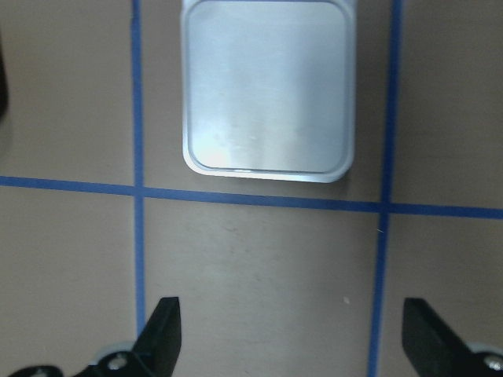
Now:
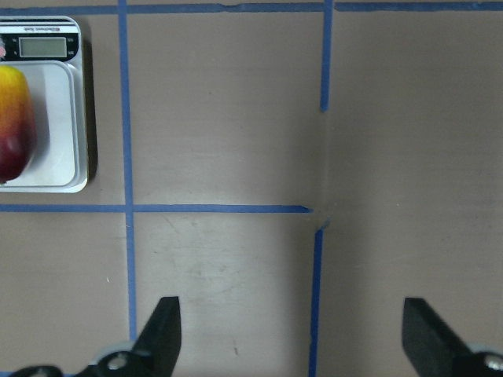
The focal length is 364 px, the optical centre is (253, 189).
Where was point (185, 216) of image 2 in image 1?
[458, 221]
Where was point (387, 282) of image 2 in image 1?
out of view
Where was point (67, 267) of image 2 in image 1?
[293, 278]
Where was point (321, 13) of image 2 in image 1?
out of view
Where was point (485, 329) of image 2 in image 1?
out of view
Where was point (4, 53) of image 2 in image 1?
out of view
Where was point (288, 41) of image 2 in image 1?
out of view
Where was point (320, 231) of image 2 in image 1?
out of view
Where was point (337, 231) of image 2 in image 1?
out of view
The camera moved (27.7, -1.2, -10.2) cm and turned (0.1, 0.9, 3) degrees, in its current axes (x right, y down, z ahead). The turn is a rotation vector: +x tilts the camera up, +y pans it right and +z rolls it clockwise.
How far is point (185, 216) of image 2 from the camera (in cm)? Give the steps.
Same point in image 1: (458, 221)
Lens distortion: small
Corrected for the turn = (458, 221) rotated by (-0.1, -0.9, -3) degrees = (452, 211)
Shift in x = 452 − 185 = 267 px
Pixels from centre = 452 − 253 = 199 px
Depth = (focal length × move right − pixels from centre × move ahead) / shift = (364 × 27.7 − 199 × (-10.2)) / 267 = (10082.8 − (-2029.8)) / 267 = 12112.6 / 267 = 45.4 cm
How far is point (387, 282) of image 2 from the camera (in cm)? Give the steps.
Same point in image 1: out of view, so can't triangulate
Depth by eye ≈ 45.9 cm
